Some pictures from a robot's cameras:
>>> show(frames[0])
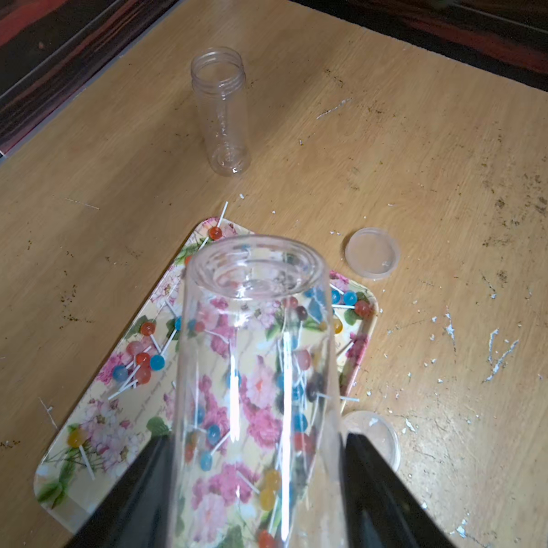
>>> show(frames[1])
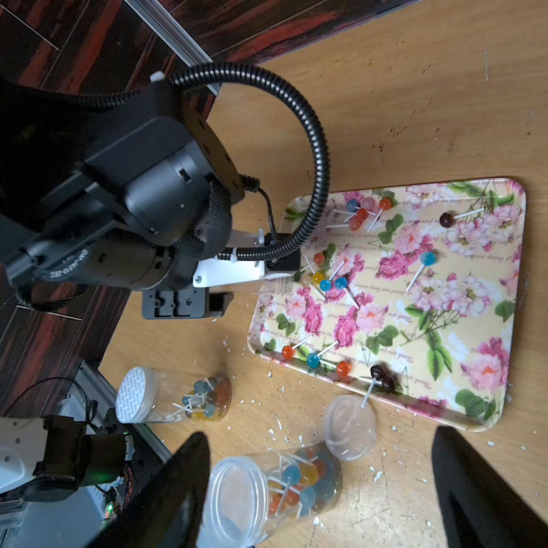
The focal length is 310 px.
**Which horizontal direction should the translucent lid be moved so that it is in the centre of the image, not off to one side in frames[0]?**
left

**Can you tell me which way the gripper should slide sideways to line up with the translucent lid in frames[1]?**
left

